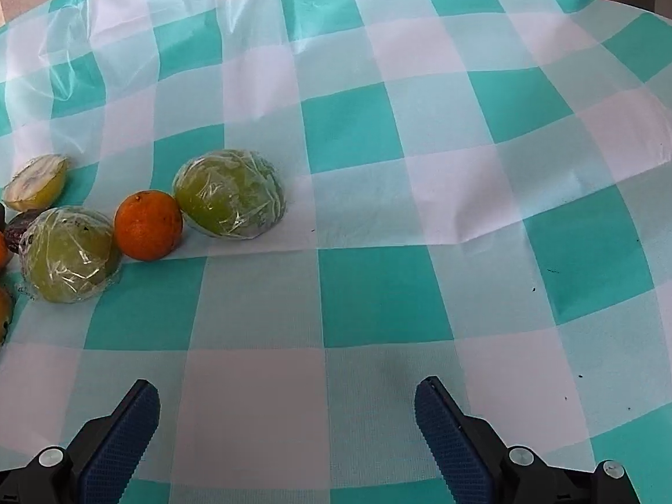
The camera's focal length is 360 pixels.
**Question:** Suppose the picture is rotated 270 degrees counterclockwise. Is the green fruit at column 230, row 193 then in the top or bottom half?
Options: top | bottom
**Answer:** top

**Question:** To spot the orange fruit at column 147, row 222 near the beginning of an edge-to-edge sweep of the photo, should the sweep begin at the left or right edge?
Options: left | right
**Answer:** left

